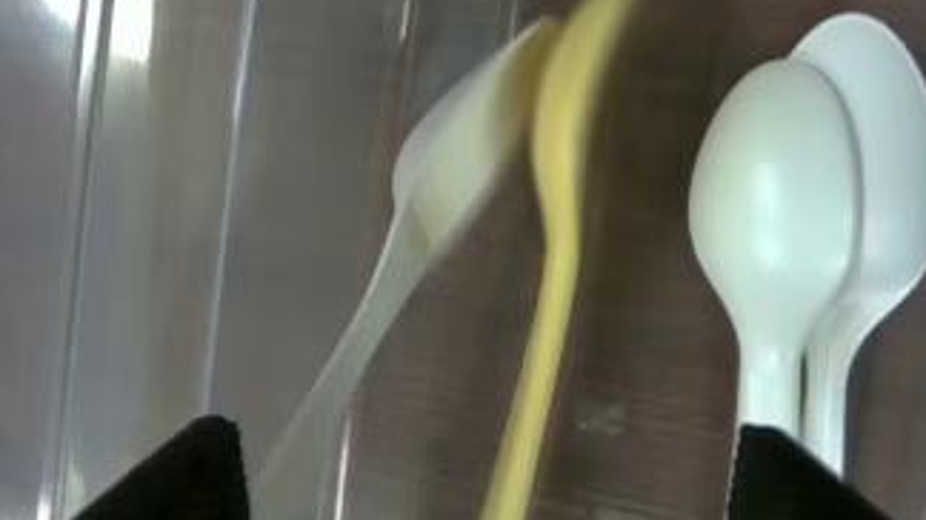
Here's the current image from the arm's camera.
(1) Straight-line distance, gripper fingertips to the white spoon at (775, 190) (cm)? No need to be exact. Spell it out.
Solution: Eleven centimetres.
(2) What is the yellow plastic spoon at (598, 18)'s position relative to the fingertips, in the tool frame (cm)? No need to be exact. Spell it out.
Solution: Two centimetres to the right, one centimetre up, twelve centimetres forward.
